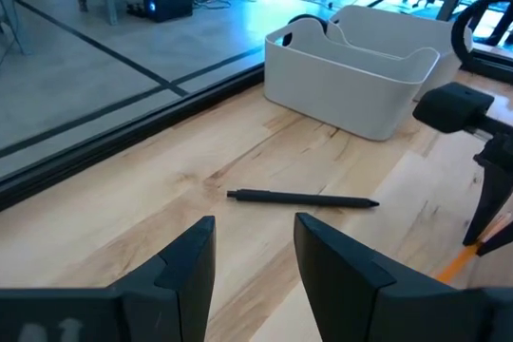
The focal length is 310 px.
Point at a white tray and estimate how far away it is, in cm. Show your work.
Position in the image: (346, 85)
Edge pixels: (265, 60), (413, 96)
Apparent size = sqrt((413 - 265)**2 + (96 - 60)**2) = 152 px
True size ~ 17.5 cm
Distance from the camera = focal length * true size / apparent size = 310 * 17.5 / 152 = 35.7 cm
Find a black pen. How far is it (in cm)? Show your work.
Position in the image: (246, 195)
Edge pixels: (227, 194), (378, 203)
Apparent size = sqrt((378 - 227)**2 + (203 - 194)**2) = 151 px
True size ~ 14.3 cm
Distance from the camera = focal length * true size / apparent size = 310 * 14.3 / 151 = 29.4 cm
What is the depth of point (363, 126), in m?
0.367
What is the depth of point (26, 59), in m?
2.330
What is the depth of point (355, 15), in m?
0.539
